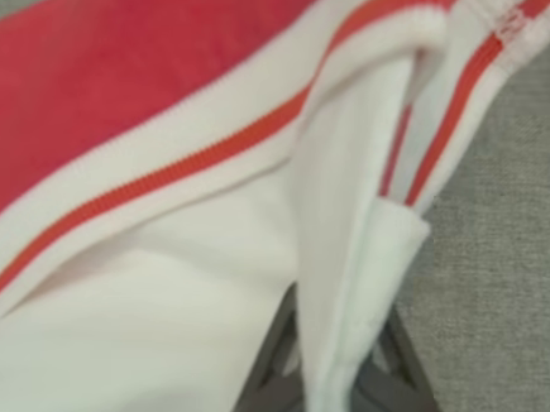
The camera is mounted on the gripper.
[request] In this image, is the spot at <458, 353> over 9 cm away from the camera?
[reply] Yes
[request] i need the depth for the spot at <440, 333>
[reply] ~14.9 cm
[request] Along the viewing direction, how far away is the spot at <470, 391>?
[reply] ~14.5 cm
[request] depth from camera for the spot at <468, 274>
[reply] ~15.3 cm
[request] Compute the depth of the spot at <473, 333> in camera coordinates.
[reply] ~14.9 cm
